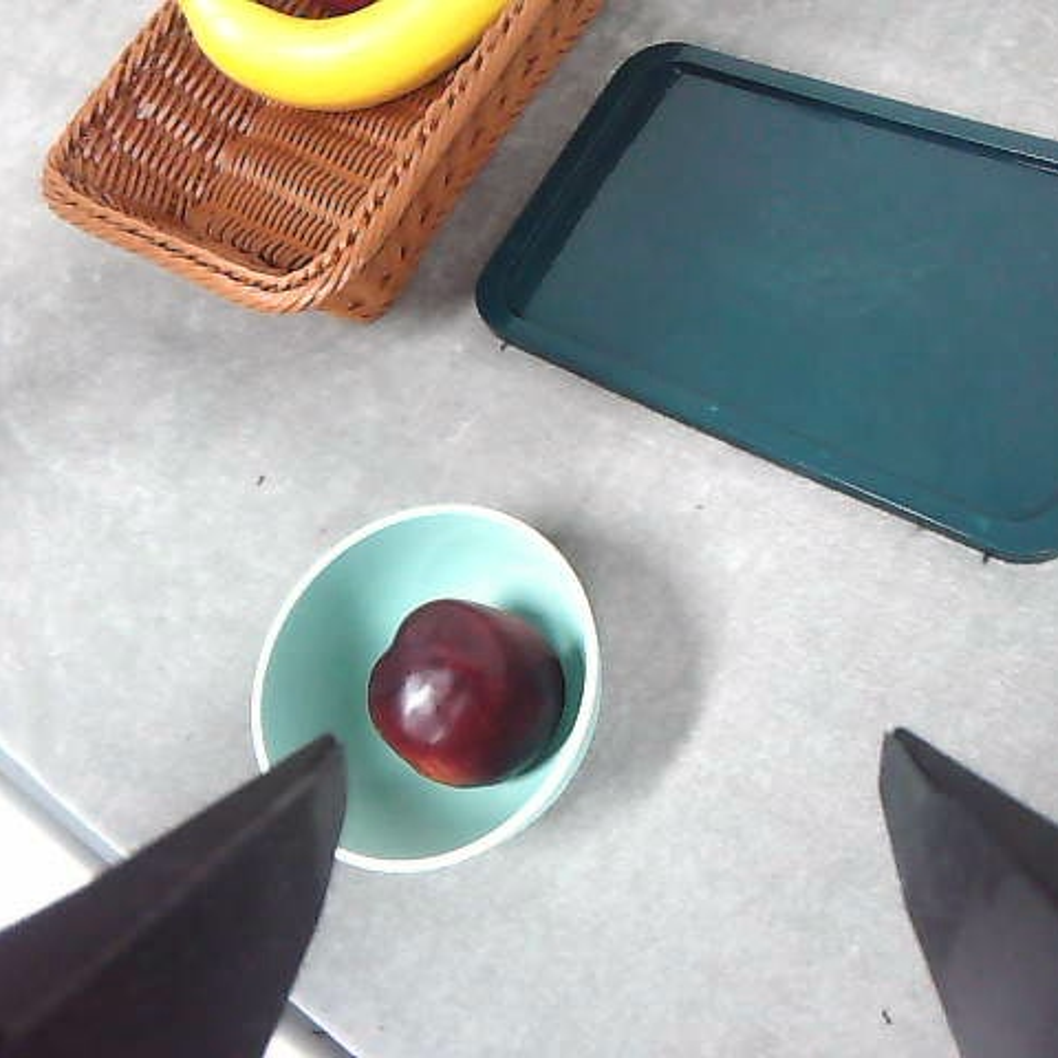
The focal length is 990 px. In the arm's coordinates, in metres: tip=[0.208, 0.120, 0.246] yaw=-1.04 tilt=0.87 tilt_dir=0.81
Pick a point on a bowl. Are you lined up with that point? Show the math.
Bowl: pixel (309, 660)
Going straight down, the gripper lands at: (824, 918)
Error right in the image ≈ -0.162 m
Error up in the image ≈ 0.080 m
Image right, in the arm's axes = (cos(yaw), sin(yaw)) = (cos(-1.04), sin(-1.04)) = (0.506, -0.862)
Image up, in the arm's axes = (-sin(yaw), cos(yaw)) = (0.862, 0.506)
Move = error right * image right + error up * image up = -0.162 * (0.506, -0.862) + 0.080 * (0.862, 0.506) = (-0.013, 0.180) m
Target = tip + move = (0.208, 0.120) + (-0.013, 0.180) = (0.195, 0.300) m
Distance to move = sqrt((-0.013)^2 + 0.180^2) = 0.180 m
Lined up (within 0.02 m)? 0.180 >= 0.02, so no
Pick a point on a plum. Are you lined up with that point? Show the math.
Plum: pixel (466, 691)
Going straight down, the gripper lands at: (824, 918)
Error right in the image ≈ -0.097 m
Error up in the image ≈ 0.062 m
Image right, in the arm's axes = (cos(yaw), sin(yaw)) = (cos(-1.04), sin(-1.04)) = (0.506, -0.862)
Image up, in the arm's axes = (-sin(yaw), cos(yaw)) = (0.862, 0.506)
Move = error right * image right + error up * image up = -0.097 * (0.506, -0.862) + 0.062 * (0.862, 0.506) = (0.004, 0.115) m
Target = tip + move = (0.208, 0.120) + (0.004, 0.115) = (0.212, 0.235) m
Distance to move = sqrt(0.004^2 + 0.115^2) = 0.115 m
Lined up (within 0.02 m)? 0.115 >= 0.02, so no
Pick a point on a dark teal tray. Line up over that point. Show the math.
Dark teal tray: pixel (862, 287)
Going straight down, the gripper lands at: (824, 918)
Error right in the image ≈ 0.036 m
Error up in the image ≈ 0.228 m
Image right, in the arm's axes = (cos(yaw), sin(yaw)) = (cos(-1.04), sin(-1.04)) = (0.506, -0.862)
Image up, in the arm's axes = (-sin(yaw), cos(yaw)) = (0.862, 0.506)
Move = error right * image right + error up * image up = 0.036 * (0.506, -0.862) + 0.228 * (0.862, 0.506) = (0.215, 0.084) m
Target = tip + move = (0.208, 0.120) + (0.215, 0.084) = (0.423, 0.204) m
Distance to move = sqrt(0.215^2 + 0.084^2) = 0.231 m
Lined up before moving (within 0.02 m)? 0.231 >= 0.02, so no
